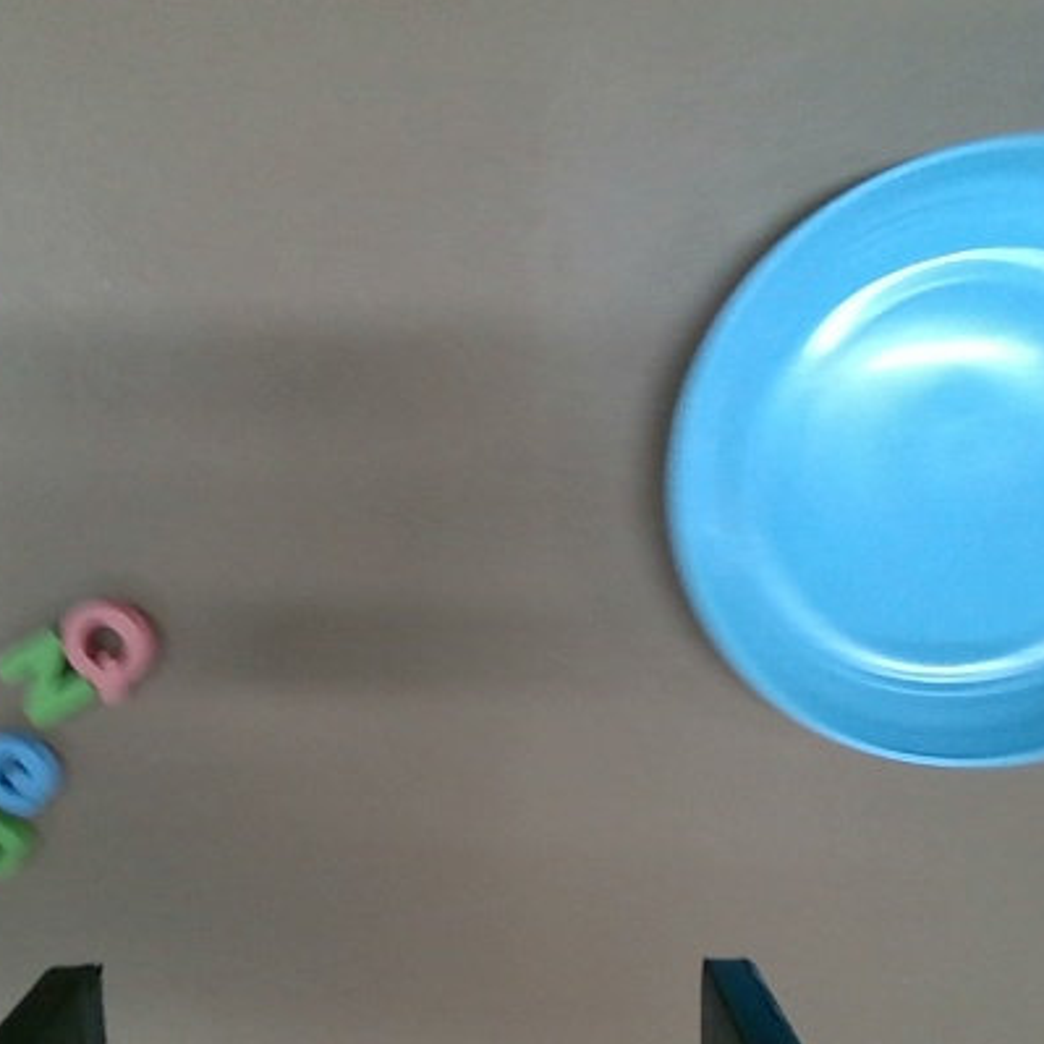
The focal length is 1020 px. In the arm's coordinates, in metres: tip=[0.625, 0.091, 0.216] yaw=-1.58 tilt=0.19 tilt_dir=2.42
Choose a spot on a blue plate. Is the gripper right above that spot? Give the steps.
Blue plate: at (982, 474)
Going straight down, the gripper lands at: (509, 620)
Gap right in the picture ≈ 0.157 m
Gap up in the picture ≈ 0.055 m
Picture right, in the arm's axes = (cos(yaw), sin(yaw)) = (cos(-1.58), sin(-1.58)) = (-0.009, -1.000)
Picture up, in the arm's axes = (-sin(yaw), cos(yaw)) = (1.000, -0.009)
Move = gap right × picture right + gap up × picture up = 0.157 × (-0.009, -1.000) + 0.055 × (1.000, -0.009) = (0.054, -0.157) m
Goal = tip + move = (0.625, 0.091) + (0.054, -0.157) = (0.679, -0.066) m
Distance to move = √(0.054² + (-0.157)²) = 0.166 m
Lined up (within 0.02 m)? 0.166 ≥ 0.02, so no
